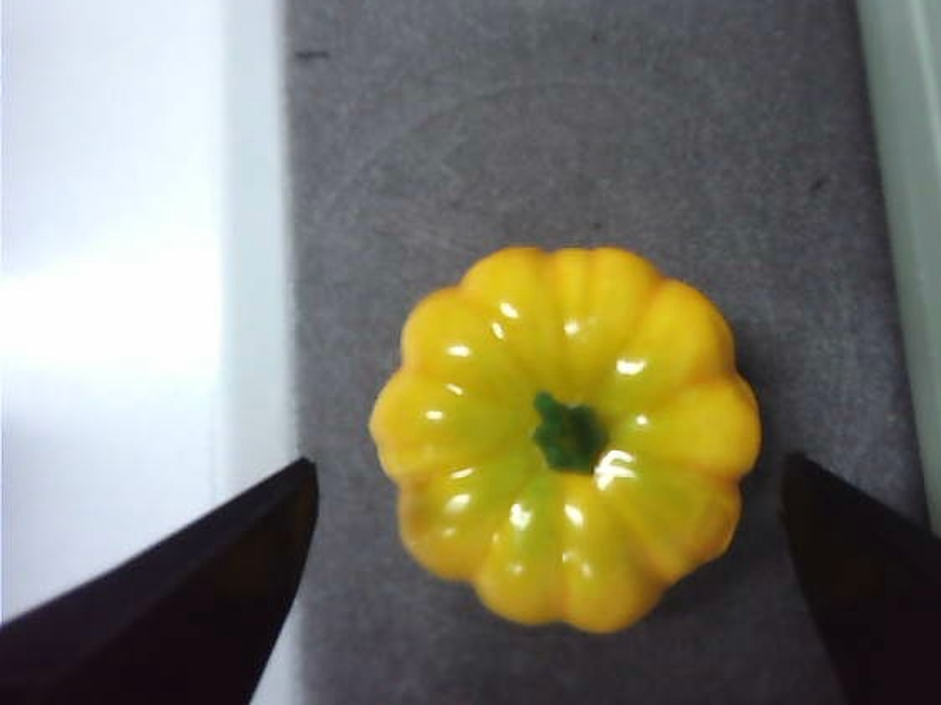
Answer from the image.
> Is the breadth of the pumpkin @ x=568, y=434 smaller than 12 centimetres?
yes
